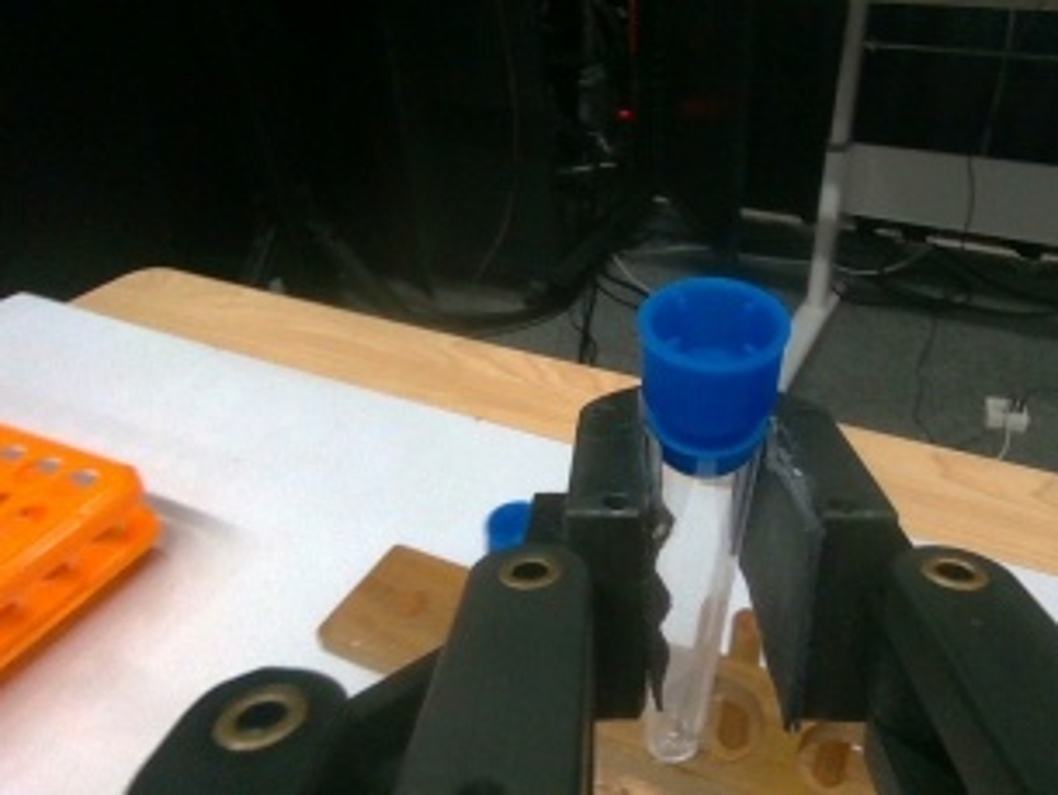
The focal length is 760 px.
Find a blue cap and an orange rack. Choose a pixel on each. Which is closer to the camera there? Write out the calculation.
Blue cap: pixel (712, 321), depth ≈ 7.5 cm
Orange rack: pixel (26, 522), depth ≈ 29.3 cm
Comparison: 7.5 < 29.3
Answer: blue cap
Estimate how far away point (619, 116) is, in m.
2.03
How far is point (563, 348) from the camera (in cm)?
166.1
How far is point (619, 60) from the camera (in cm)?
195.4
